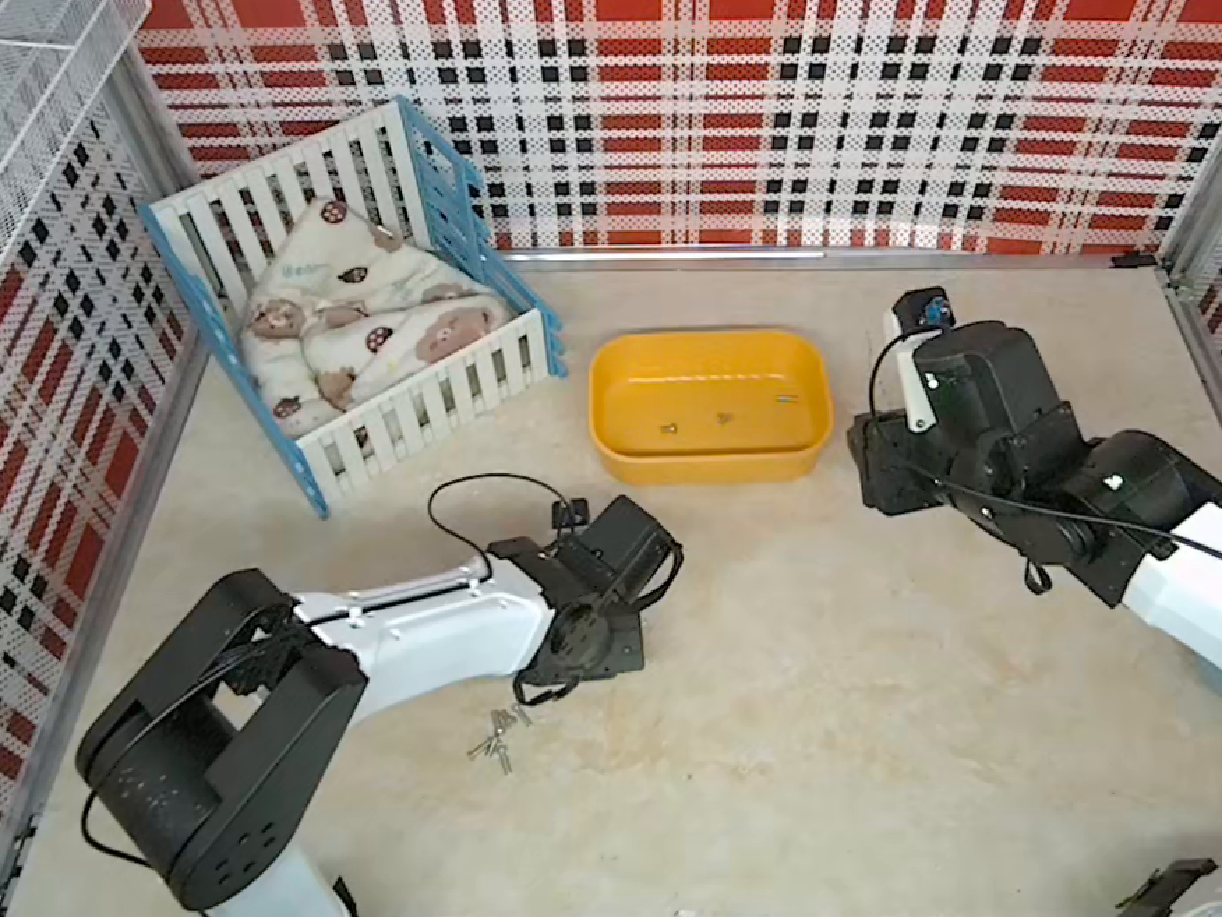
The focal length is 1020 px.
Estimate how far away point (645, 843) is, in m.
0.83
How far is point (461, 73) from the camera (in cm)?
109.7
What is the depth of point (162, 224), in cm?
100.6
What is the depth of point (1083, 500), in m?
0.52
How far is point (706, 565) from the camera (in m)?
0.98
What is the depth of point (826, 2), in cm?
102.9
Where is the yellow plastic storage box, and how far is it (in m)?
(668, 406), 1.089 m
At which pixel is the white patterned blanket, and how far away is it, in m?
(338, 304), 1.167 m
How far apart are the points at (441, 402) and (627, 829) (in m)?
0.44
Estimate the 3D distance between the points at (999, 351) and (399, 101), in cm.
77.1
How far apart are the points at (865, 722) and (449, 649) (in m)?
0.46
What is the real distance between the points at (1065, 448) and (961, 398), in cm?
6.4
